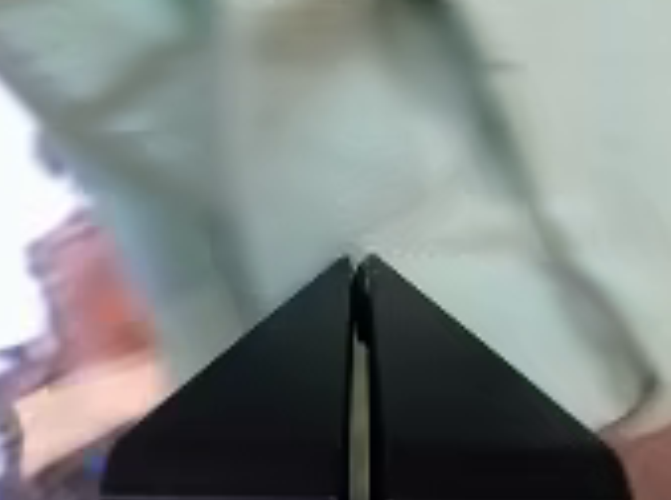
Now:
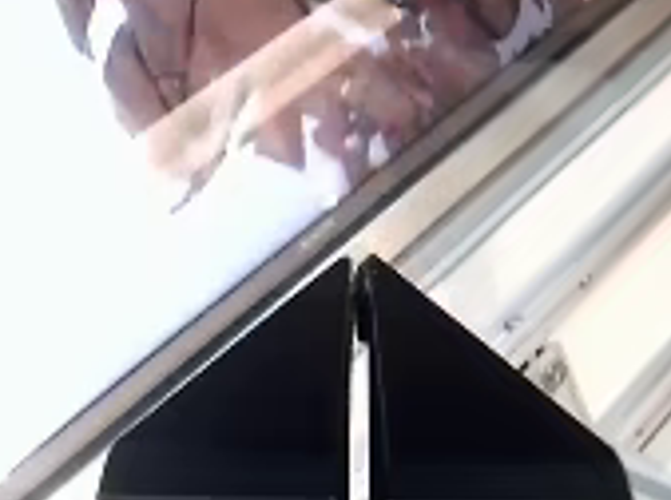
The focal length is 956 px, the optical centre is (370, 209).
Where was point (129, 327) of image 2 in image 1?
out of view
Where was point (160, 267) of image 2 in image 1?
out of view
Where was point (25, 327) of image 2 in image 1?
out of view
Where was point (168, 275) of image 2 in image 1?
out of view
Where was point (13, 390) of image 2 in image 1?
out of view
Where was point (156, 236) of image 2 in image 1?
out of view
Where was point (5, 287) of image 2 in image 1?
out of view
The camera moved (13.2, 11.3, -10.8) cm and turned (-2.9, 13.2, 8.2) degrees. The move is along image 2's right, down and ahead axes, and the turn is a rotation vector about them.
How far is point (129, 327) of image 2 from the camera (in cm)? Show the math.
Same point in image 1: out of view, so can't triangulate
Depth by eye ≈ 38.5 cm
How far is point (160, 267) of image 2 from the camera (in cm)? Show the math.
Same point in image 1: out of view, so can't triangulate
Depth by eye ≈ 39.1 cm
